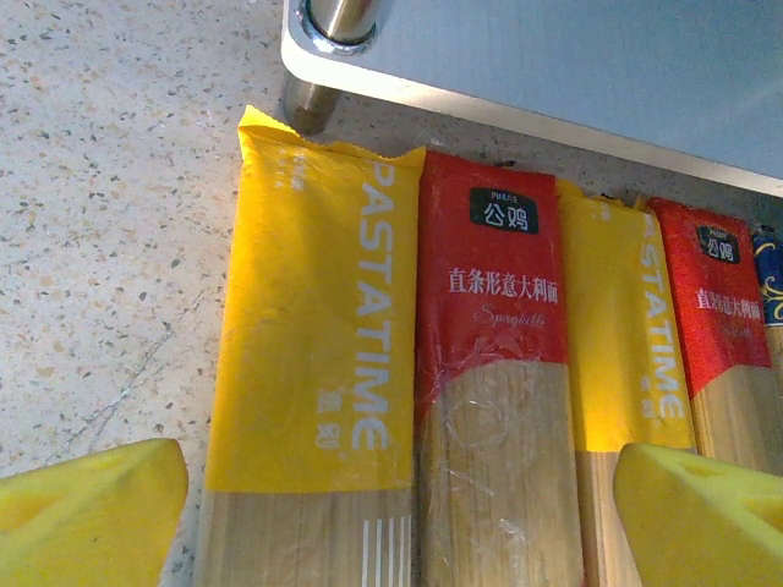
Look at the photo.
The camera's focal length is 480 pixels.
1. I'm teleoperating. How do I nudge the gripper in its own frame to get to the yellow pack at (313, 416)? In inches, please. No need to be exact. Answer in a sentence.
The fingertips will meet the yellow pack at (313, 416) after a gripper-frame move of 1 inch left, 2 inches down and 3 inches forward.
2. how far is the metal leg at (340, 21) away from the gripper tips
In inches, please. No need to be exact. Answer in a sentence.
The gap between the jaw tips and the metal leg at (340, 21) is about 6 inches.
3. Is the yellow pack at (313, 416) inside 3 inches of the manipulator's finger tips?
no
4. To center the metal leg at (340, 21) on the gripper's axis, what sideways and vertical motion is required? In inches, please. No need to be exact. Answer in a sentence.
The in-plane displacement from the gripper axis to the metal leg at (340, 21) amounts to 1 inch left and 3 inches up.
